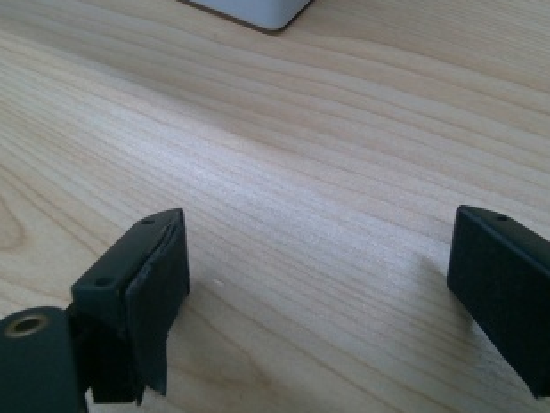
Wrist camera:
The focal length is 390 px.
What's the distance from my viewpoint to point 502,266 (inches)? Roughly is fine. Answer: About 3 in
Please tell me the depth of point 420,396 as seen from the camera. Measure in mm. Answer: About 90 mm
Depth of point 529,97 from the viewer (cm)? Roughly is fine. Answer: About 13 cm
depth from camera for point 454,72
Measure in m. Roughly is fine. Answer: About 0.14 m
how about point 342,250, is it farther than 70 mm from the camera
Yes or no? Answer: Yes
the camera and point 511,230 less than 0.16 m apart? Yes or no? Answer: Yes
